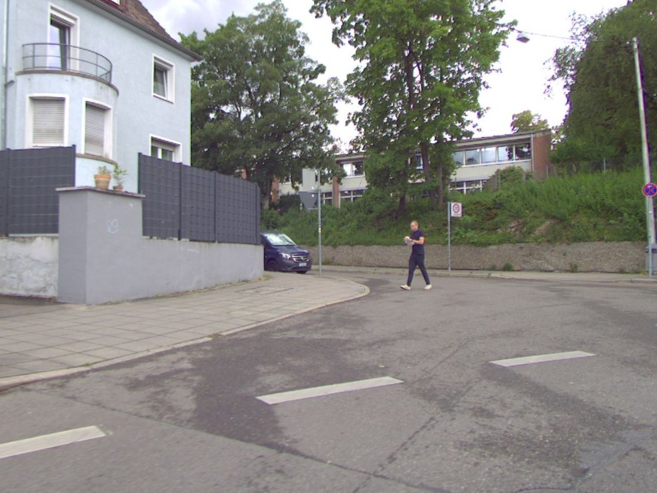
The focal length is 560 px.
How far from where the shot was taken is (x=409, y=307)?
451 inches

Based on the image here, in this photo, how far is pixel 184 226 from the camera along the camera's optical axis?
13.8m

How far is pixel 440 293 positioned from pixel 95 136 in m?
10.4

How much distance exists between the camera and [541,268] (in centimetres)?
2546

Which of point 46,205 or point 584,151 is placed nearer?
point 46,205

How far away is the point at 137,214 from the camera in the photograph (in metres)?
12.0

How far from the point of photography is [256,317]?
387 inches

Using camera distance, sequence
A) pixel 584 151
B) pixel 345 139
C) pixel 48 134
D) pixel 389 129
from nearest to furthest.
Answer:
pixel 48 134 < pixel 584 151 < pixel 389 129 < pixel 345 139

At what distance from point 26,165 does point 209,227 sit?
16.0ft

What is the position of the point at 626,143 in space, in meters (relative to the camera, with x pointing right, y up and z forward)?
(14.87, 5.06, 30.85)

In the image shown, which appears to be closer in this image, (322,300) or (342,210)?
(322,300)

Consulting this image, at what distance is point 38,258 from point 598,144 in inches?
1042

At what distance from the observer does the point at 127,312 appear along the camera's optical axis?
385 inches

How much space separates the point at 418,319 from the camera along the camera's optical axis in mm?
9892

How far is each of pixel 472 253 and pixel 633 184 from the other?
270 inches

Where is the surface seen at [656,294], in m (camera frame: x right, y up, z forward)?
(7.19, -1.00, 13.74)

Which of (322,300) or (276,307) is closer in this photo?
(276,307)

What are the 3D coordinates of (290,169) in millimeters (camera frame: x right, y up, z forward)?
(-2795, 5269, 40126)

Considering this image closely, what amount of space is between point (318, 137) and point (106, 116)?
23703 mm

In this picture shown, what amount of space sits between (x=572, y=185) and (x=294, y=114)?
17.7m

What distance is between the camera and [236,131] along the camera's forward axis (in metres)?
37.7

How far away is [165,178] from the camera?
13.2 metres

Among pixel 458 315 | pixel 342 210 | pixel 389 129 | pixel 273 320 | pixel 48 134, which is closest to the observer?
pixel 273 320
